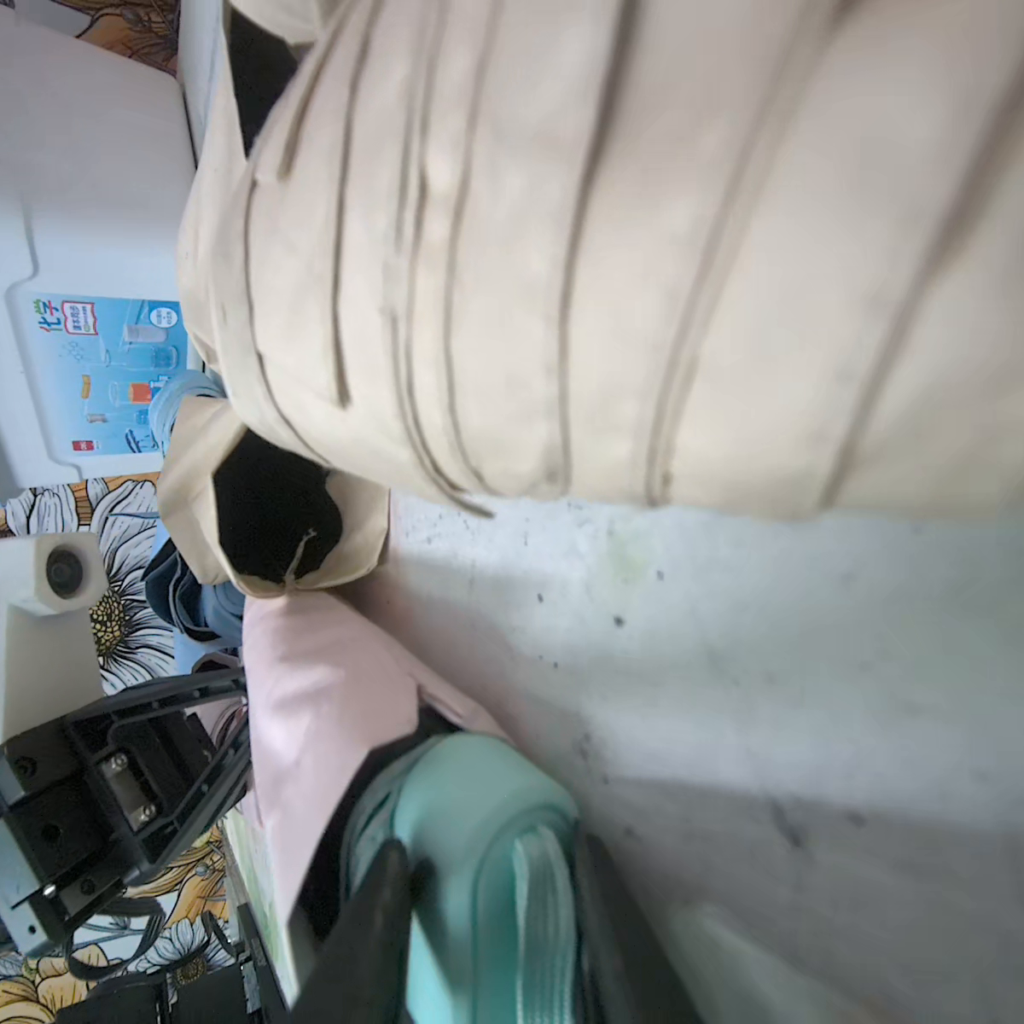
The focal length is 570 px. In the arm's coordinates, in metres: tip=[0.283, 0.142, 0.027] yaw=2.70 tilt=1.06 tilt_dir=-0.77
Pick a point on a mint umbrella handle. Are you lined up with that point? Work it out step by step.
Mint umbrella handle: at (485, 824)
Going straight down, the gripper lands at: (587, 822)
Gap right in the image ≈ 0.006 m (as if seen from straight overhead; perspective puts the point's pixel left of the landing spot)
Gap up in the image ≈ 0.012 m
Image right, in the arm's axes = (cos(yaw), sin(yaw)) = (cos(2.70), sin(2.70)) = (-0.904, 0.427)
Image up, in the arm's axes = (-sin(yaw), cos(yaw)) = (-0.427, -0.904)
Move = gap right · image right + gap up · image up = 0.006 · (-0.904, 0.427) + 0.012 · (-0.427, -0.904) = (-0.011, -0.008) m
Goal = tip + move = (0.283, 0.142) + (-0.011, -0.008) = (0.272, 0.134) m
Distance to move = √((-0.011)² + (-0.008)²) = 0.014 m
Lined up (within 0.02 m)? 0.014 < 0.02, so yes
